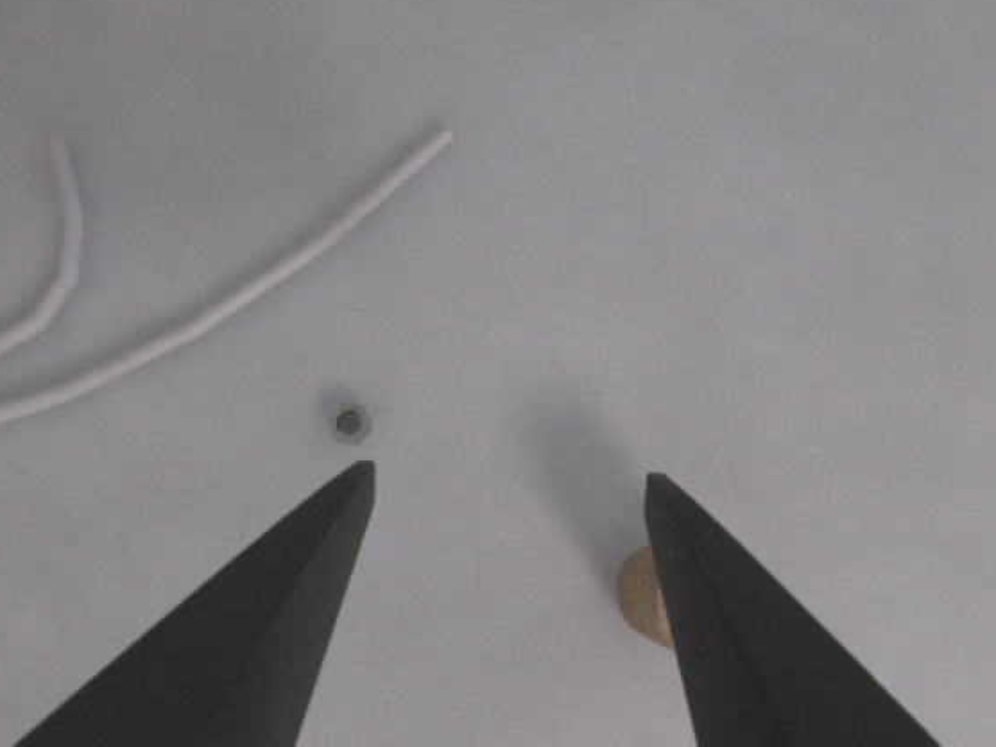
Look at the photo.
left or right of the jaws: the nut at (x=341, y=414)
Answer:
left
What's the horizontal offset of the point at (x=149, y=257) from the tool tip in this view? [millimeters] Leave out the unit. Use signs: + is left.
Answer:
131
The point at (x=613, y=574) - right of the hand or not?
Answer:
yes
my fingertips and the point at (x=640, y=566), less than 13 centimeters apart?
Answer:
yes
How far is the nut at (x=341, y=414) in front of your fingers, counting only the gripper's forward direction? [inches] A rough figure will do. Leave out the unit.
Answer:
3
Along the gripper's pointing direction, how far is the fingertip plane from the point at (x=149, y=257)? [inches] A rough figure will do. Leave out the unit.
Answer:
4
